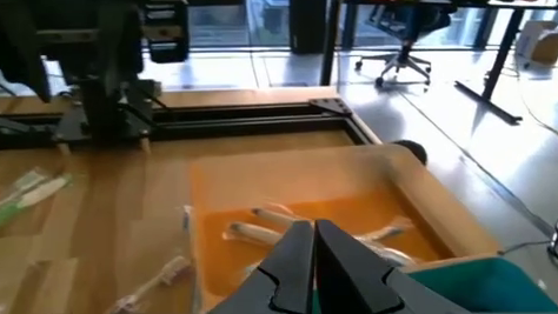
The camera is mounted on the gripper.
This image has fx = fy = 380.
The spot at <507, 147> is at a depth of 236.5cm.
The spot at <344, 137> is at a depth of 60.4cm.
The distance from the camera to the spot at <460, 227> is 36.4cm.
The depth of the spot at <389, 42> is 363.9cm.
